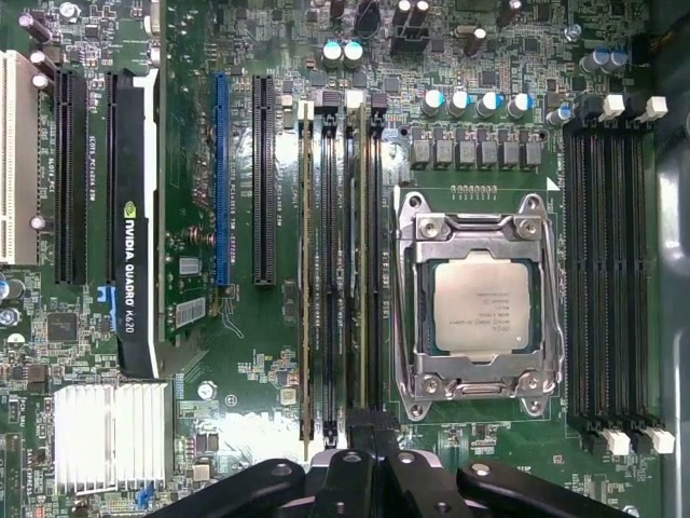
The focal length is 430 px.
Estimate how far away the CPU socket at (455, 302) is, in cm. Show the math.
Real span ~ 7.6 cm
Opposite edges: (392, 304), (555, 300)
Apparent span = sqrt((555 - 392)**2 + (304 - 300)**2) = 163 px
Distance from the camera = focal length * real span / apparent span = 430 * 7.6 / 163 = 20.0 cm
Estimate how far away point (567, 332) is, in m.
0.20
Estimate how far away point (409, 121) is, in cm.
19.5
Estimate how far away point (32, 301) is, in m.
0.18
